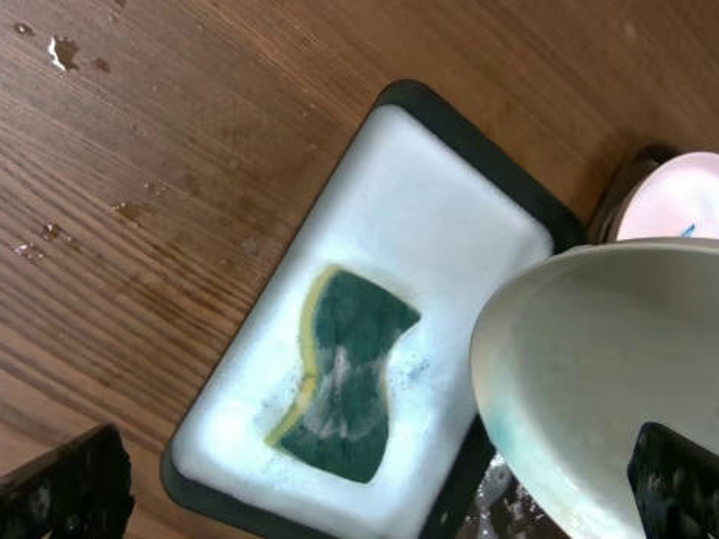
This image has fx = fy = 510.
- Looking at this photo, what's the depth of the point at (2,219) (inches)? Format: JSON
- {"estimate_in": 10.3}
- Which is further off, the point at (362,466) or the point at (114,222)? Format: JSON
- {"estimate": "point at (362,466)"}
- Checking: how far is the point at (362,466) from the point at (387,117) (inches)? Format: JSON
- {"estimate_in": 9.0}
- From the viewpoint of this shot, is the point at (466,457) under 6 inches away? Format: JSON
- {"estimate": false}
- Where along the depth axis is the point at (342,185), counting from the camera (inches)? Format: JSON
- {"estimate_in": 12.7}
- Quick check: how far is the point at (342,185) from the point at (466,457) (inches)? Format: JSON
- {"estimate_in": 8.1}
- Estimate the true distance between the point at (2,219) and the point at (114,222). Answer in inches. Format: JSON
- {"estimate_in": 2.0}
